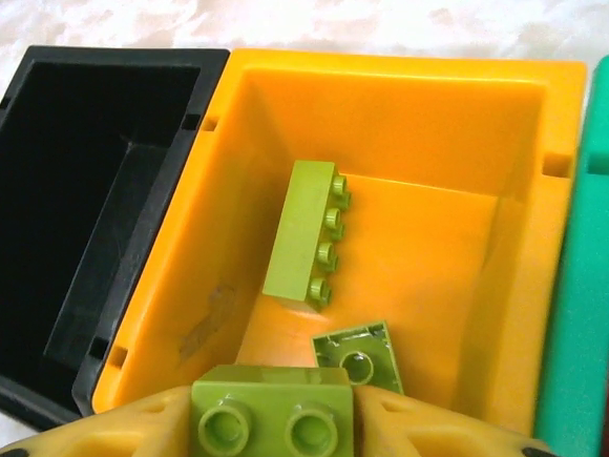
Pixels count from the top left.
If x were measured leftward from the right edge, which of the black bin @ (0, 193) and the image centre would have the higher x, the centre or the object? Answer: the object
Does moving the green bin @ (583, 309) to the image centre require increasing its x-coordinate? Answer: no
